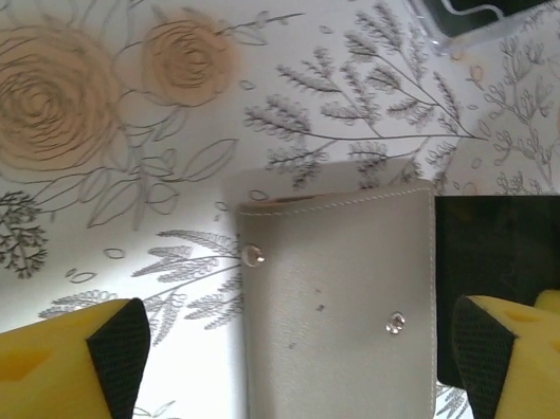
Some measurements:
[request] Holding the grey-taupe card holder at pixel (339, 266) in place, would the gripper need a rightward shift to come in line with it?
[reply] Yes
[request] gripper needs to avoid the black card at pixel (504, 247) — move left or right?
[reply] Left
